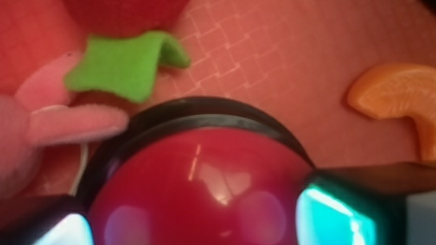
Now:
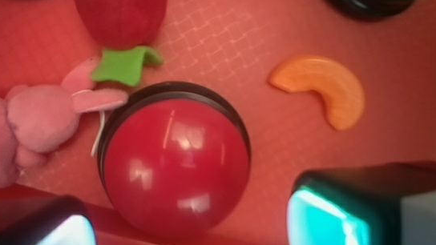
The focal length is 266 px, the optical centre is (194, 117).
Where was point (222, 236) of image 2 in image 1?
out of view
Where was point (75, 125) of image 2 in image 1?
[32, 168]
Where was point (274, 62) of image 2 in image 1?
[352, 72]
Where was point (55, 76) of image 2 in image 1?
[11, 81]
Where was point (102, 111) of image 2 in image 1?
[83, 143]
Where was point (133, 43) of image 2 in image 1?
[142, 27]
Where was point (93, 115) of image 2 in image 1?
[69, 147]
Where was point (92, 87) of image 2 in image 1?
[68, 102]
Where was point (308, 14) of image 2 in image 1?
[395, 7]
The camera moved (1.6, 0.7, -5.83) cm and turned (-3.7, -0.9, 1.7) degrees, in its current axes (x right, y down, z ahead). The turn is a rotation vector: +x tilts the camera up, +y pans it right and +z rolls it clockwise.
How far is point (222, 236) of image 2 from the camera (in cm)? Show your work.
In image 1: out of view, so can't triangulate
Depth ~ 16.6 cm
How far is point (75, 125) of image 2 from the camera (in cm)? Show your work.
In image 1: (32, 168)
Lens distortion: too large to triangulate
Depth ~ 13.1 cm
